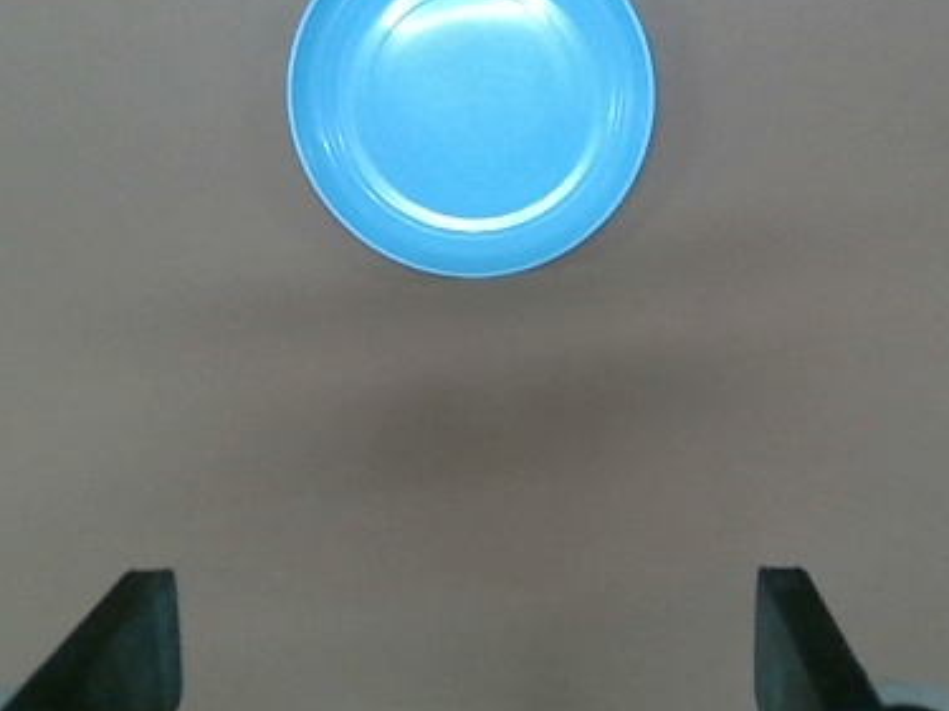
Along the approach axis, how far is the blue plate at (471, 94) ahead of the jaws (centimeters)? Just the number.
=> 38.8
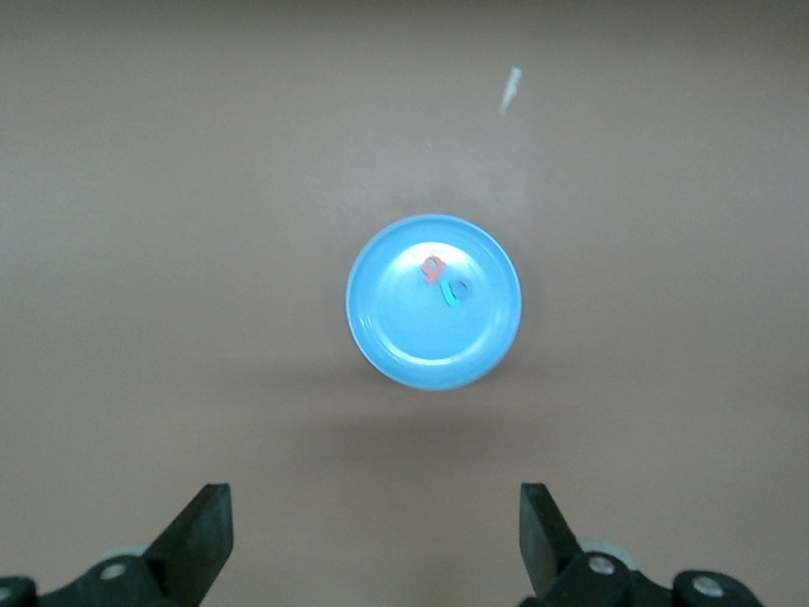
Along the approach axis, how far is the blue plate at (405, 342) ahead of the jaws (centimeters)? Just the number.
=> 40.9
